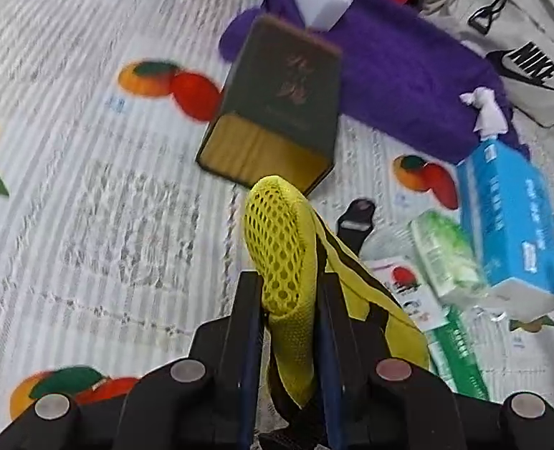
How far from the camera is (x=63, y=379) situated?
203 millimetres

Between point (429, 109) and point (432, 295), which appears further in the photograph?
point (429, 109)

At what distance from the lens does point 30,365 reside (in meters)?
0.20

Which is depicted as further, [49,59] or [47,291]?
[49,59]

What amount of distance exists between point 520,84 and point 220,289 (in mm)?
540

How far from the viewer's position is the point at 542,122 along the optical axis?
0.61 metres

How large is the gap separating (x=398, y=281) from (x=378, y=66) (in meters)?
0.27

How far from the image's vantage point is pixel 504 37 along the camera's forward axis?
1.643ft

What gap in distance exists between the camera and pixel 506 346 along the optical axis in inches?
13.57

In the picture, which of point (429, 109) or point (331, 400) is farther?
point (429, 109)

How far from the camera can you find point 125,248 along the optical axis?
9.94 inches

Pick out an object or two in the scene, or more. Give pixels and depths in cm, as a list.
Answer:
- fruit-printed tablecloth (8,121): 25.1 cm

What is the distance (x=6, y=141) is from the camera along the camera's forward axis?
0.24m

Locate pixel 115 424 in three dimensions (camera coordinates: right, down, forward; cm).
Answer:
(-2.9, 3.7, 7.0)

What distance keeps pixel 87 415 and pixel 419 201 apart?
35.8 cm

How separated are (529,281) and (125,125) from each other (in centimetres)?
33.1

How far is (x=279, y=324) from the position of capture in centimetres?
10.8

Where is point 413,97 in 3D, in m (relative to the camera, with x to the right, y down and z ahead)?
(0.152, -0.140, 0.457)
